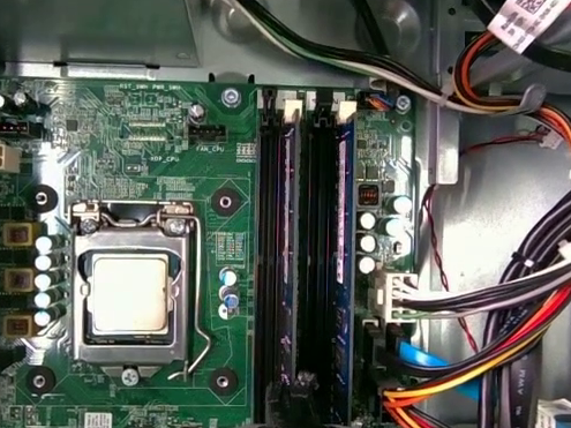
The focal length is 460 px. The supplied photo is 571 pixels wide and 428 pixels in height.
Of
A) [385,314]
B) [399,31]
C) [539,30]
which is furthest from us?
[399,31]

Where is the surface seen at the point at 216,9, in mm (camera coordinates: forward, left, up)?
(200, 30, 89)

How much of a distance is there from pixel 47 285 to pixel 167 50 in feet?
0.342

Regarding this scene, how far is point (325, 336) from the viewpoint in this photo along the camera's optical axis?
0.610 ft

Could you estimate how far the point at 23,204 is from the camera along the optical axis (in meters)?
0.181

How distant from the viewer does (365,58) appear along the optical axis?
7.60 inches

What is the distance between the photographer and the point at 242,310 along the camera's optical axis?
0.624ft

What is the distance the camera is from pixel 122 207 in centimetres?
18.4

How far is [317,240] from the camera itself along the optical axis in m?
0.187

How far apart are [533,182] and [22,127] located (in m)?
0.228

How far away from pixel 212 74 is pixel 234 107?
0.021 metres

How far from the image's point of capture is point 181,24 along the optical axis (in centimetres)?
15.5

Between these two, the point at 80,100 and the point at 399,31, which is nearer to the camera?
the point at 80,100

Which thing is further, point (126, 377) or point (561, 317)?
point (561, 317)

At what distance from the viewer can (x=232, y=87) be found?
0.627 ft

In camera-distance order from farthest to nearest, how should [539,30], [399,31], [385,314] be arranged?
[399,31] → [385,314] → [539,30]

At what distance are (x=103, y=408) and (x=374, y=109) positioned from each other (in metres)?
0.168

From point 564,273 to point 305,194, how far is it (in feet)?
0.307

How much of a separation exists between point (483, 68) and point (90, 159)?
156mm

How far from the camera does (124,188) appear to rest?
186 millimetres

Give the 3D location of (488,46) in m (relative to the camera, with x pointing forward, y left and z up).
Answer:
(0.169, -0.073, 0.060)

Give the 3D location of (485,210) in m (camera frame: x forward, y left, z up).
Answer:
(0.219, -0.093, 0.002)
